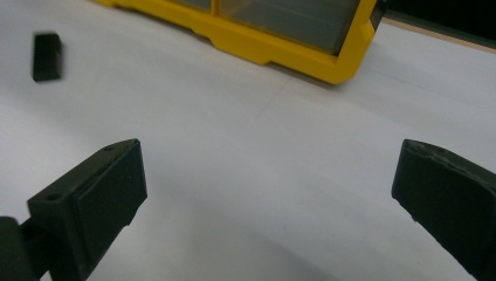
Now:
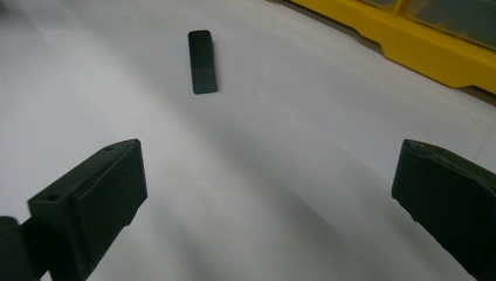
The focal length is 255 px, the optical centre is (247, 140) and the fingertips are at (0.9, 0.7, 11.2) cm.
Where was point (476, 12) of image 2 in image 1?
[270, 12]
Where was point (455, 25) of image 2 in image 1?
[257, 21]
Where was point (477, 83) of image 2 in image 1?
[273, 59]
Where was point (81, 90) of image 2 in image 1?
out of view
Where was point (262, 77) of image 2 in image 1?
[107, 68]
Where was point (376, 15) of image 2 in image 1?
[201, 17]
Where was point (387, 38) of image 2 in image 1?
[213, 33]
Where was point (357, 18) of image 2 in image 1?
[189, 20]
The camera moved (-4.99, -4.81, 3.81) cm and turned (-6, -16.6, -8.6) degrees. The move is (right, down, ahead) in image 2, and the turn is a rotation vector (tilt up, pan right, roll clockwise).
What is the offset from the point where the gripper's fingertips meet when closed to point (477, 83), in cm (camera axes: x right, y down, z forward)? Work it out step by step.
Same point in image 1: (273, 59)
Lens distortion: small
Without the rotation = (273, 59) rotated by (6, 16.6, 8.6) degrees = (371, 31)
Parallax in x = 371 − 477 = -106 px
Pixels from centre = 371 − 247 = 124 px
Depth = (focal length × move right − pixels from centre × move ahead) / parallax = (255 × (-4.99) − 124 × 3.81) / (-106) = (-1272.45 − 472.44) / (-106) = -1744.89 / (-106) = 16.5 cm
Right of the camera ≈ 15.1 cm
Down from the camera ≈ -3.7 cm
From the fingertips = (right, down, depth) − fingertips = (15.1, -3.7, 16.5) − (0.9, 0.7, 11.2) = (14.2, -4.4, 5.3) cm
Would closing now pinch that exact spot? no
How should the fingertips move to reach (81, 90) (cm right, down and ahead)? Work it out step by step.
Same point in image 1: out of view, so can't triangulate
Depth by eye ≈ 17.0 cm
Right of the camera = (x − centre x) × depth / focal length = (81 − 247) × 17.0 / 255 = -11.1 cm
Down from the camera = (y − centre y) × depth / focal length = (90 − 140) × 17.0 / 255 = -3.3 cm
From the fingertips = (right, down, depth) − fingertips = (-11.1, -3.3, 17.0) − (0.9, 0.7, 11.2) = (-12.0, -4.0, 5.8) cm
Would closing now pinch that exact spot? no
